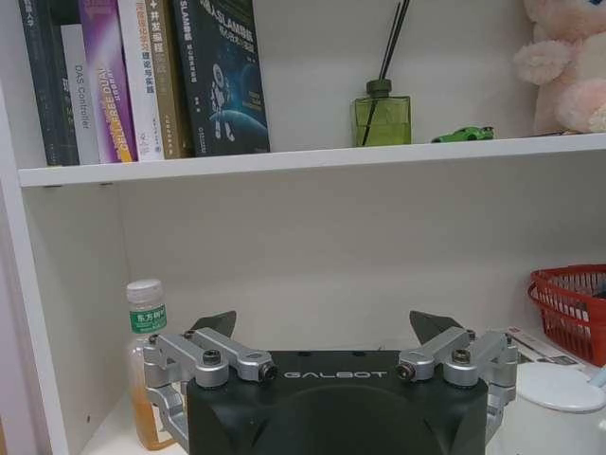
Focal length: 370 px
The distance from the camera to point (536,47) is 542 mm.
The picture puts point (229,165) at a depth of 396 mm.
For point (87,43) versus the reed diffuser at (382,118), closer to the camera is point (87,43).
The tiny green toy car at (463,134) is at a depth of 472 mm.
